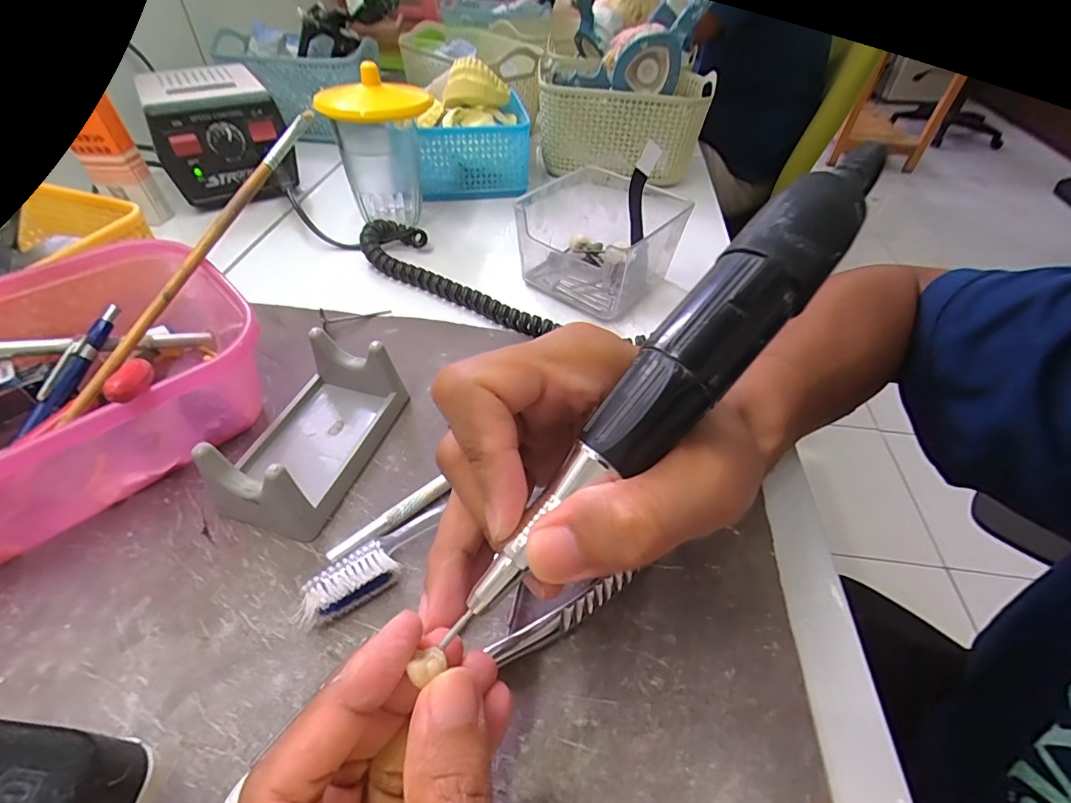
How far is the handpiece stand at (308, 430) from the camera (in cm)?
24.0
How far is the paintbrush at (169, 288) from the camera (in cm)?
24.7
